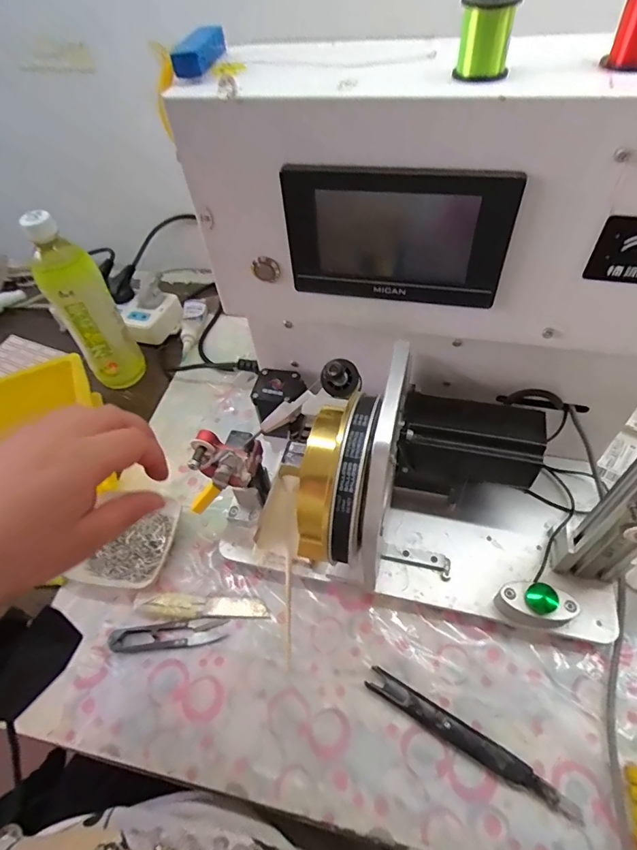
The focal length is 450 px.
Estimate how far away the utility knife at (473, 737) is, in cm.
34.3
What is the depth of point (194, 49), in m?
0.263
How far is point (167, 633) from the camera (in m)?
0.403
